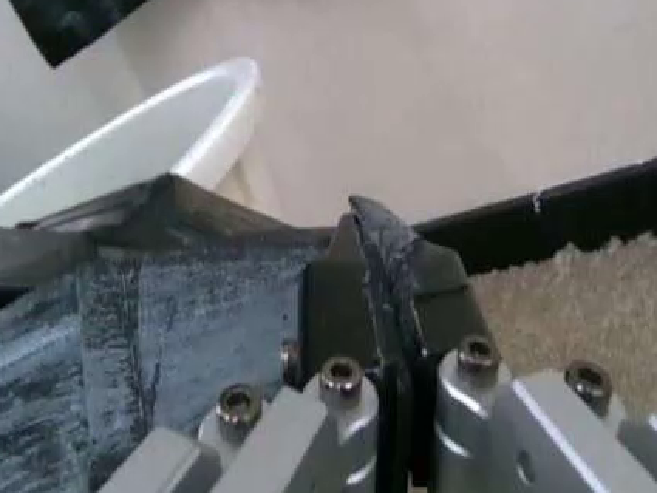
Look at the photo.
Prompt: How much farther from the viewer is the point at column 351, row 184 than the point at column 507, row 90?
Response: around 4.0 in

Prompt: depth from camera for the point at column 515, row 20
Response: around 15.3 in

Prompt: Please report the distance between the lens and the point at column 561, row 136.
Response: around 16.5 in

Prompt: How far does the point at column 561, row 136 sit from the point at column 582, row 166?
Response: around 1.1 in

